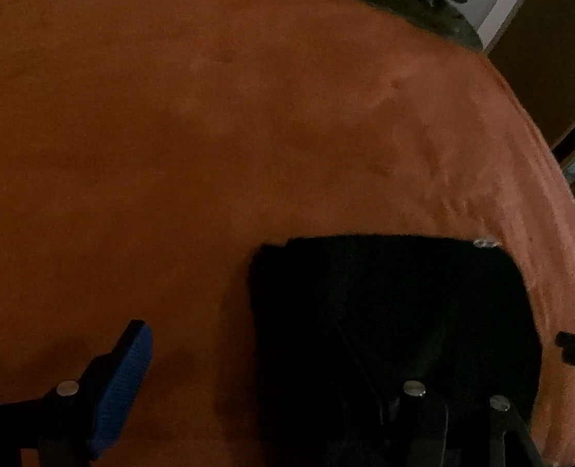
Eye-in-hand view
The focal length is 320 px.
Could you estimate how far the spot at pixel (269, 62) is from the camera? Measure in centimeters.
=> Roughly 32 cm.
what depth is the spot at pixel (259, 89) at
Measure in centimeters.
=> Roughly 29 cm from the viewpoint.
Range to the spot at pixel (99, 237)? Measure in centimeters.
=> Its depth is about 18 cm.
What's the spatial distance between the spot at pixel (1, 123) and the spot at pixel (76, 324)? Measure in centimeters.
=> It comes to 20 cm.
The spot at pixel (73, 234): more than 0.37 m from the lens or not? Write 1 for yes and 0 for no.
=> 0
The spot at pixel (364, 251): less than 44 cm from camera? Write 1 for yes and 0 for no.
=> 1
